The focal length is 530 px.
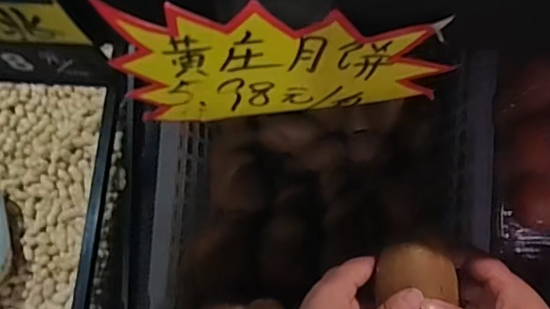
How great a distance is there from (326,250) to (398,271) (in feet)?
0.38

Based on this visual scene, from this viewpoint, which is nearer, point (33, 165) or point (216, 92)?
point (216, 92)

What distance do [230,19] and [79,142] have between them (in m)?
0.58

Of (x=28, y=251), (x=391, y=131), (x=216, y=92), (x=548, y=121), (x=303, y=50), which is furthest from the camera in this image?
(x=28, y=251)

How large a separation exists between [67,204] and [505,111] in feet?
1.84

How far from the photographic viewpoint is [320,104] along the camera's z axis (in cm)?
28.1

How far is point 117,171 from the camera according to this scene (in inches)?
28.31

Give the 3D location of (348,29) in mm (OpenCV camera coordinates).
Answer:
(31, -52, 224)

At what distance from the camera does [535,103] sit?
0.52m

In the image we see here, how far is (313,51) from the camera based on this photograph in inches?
9.40

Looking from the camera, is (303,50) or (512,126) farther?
(512,126)

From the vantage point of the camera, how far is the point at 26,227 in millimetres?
713

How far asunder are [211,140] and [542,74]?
1.231 feet

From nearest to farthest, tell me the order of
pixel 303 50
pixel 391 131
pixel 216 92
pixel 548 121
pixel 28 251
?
pixel 303 50 < pixel 216 92 < pixel 548 121 < pixel 391 131 < pixel 28 251

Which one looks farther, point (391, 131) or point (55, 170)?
point (55, 170)

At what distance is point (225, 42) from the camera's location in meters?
0.23

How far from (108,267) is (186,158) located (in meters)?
0.23

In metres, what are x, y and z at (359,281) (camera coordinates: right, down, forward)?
(0.059, 0.089, 0.365)

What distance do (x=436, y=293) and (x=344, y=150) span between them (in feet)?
0.97

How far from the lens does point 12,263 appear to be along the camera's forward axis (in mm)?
682

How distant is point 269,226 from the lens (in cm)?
50.3

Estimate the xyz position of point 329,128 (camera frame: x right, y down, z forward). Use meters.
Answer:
(0.068, -0.032, 0.656)

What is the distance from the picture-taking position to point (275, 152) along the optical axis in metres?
0.63
